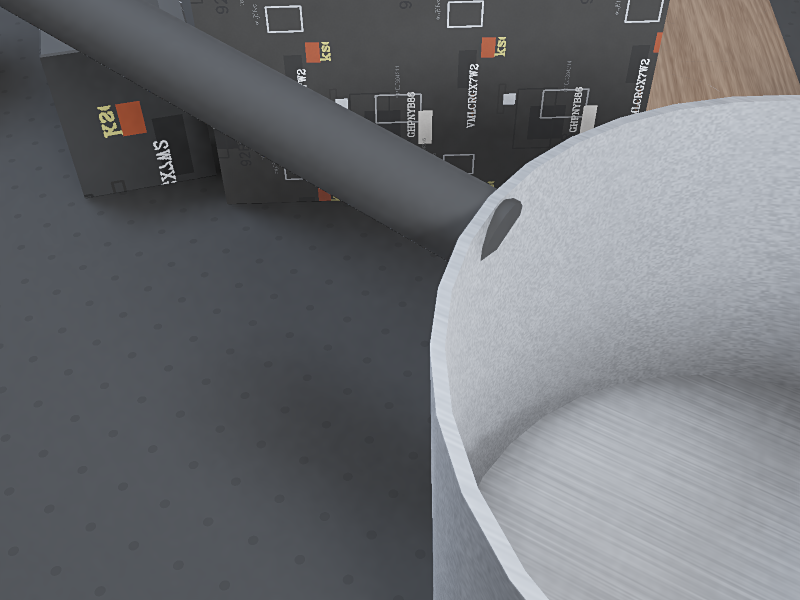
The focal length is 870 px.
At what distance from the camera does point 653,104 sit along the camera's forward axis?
0.456 m

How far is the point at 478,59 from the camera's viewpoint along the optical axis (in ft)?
1.153

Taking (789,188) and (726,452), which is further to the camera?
(726,452)

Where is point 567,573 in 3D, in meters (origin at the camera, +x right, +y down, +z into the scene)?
(0.050, 0.081, 0.258)

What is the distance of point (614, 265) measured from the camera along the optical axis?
269 mm

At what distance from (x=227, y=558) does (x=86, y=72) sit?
212mm

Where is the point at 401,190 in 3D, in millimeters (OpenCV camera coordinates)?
(0, -27, 212)

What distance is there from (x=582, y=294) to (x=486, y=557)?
0.138 m

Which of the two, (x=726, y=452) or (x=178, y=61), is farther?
(x=726, y=452)

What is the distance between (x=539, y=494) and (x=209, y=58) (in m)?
0.166

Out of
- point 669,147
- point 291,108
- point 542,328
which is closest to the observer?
point 291,108

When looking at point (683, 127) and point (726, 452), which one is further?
point (726, 452)

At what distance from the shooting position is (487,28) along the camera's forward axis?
1.124 feet

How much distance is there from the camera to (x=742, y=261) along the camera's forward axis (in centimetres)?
27.9

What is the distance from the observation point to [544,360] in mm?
279

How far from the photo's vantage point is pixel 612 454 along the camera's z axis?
0.290 m

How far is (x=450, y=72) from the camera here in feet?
1.165

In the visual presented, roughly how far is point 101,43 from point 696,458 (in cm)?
22.4

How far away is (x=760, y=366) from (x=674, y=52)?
0.252 metres

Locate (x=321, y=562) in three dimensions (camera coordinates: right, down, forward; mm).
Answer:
(-24, 81, 266)

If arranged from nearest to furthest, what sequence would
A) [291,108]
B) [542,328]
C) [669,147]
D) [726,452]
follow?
[291,108], [669,147], [542,328], [726,452]

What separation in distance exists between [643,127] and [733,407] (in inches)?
4.70

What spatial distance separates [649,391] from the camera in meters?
0.309
